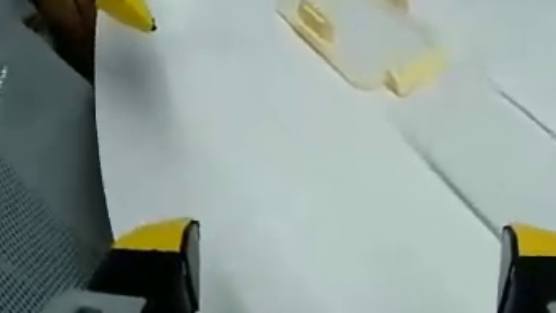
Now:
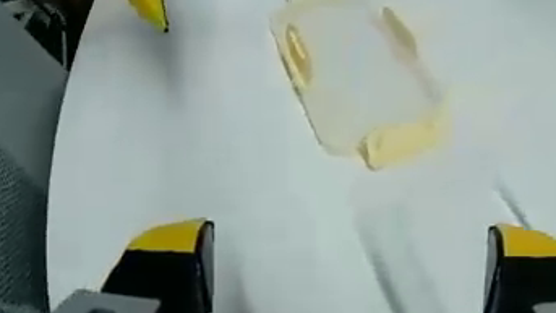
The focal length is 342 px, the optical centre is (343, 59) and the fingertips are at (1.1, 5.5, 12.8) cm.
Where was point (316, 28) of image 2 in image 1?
[325, 1]
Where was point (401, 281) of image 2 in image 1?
[452, 172]
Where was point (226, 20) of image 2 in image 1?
[236, 16]
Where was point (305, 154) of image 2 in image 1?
[339, 96]
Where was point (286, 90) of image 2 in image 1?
[306, 53]
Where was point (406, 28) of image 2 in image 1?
out of view
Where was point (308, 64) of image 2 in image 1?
[329, 25]
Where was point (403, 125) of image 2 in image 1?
[415, 61]
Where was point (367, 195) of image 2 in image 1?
[401, 115]
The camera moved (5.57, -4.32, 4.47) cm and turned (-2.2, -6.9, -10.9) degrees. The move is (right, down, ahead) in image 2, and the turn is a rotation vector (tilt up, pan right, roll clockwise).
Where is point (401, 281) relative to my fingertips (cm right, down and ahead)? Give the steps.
Same point in image 1: (452, 172)
Lens distortion: too large to triangulate
Depth: about 16.9 cm
Right of the camera: about 3.4 cm
Down from the camera: about 13.1 cm
Offset = (right, down, depth) - fingertips = (3.4, 13.1, 16.9) - (1.1, 5.5, 12.8) = (2.3, 7.6, 4.1) cm
Would closing now pinch that exact spot? no
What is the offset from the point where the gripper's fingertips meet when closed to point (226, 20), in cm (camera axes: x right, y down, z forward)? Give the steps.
Same point in image 1: (236, 16)
Lens distortion: small
Without the rotation = (236, 16) rotated by (2.2, 6.9, 10.9) degrees = (290, -11)
Disparity in x = 290 - 226 = 64 px
Pixels from centre = 290 - 343 = -53 px
Depth = (focal length * move right - pixels from centre * move ahead) / disparity = (342 * 5.57 - (-53) * 4.47) / 64 = (1904.94 - (-236.91)) / 64 = 2141.85 / 64 = 33.5 cm
Right of the camera: about -12.0 cm
Down from the camera: about -4.0 cm
Offset = (right, down, depth) - fingertips = (-12.0, -4.0, 33.5) - (1.1, 5.5, 12.8) = (-13.1, -9.5, 20.7) cm
Would closing now pinch that exact spot? no
